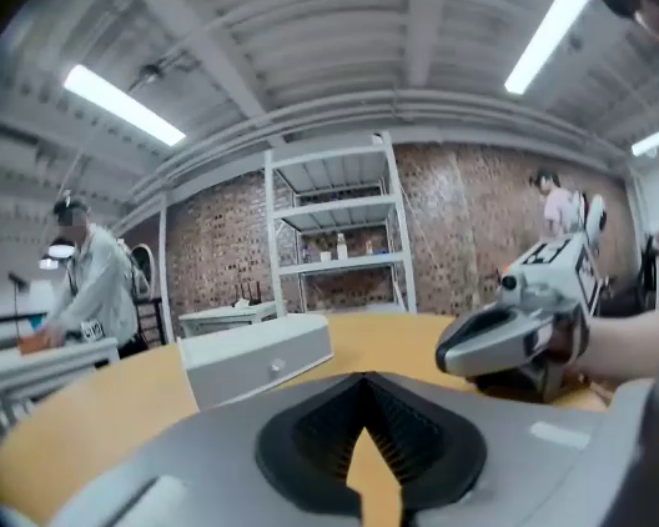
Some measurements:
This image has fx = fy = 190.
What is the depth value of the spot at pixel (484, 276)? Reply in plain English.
1.66 meters or so.
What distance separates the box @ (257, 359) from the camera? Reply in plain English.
The camera is 0.24 meters from the box @ (257, 359).
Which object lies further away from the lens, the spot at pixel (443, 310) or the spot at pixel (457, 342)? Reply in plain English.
The spot at pixel (443, 310) is the farther one.
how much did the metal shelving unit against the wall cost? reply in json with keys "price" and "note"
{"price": null, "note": "can't tell the price from the photo"}
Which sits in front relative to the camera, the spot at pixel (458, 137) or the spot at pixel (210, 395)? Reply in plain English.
The spot at pixel (210, 395).
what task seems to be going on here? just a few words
handling something with hand-held grippers at a table
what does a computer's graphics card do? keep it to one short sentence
it renders the images and video that get shown on the screen.
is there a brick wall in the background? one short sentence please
yes, there's a brick wall at the back of the room.
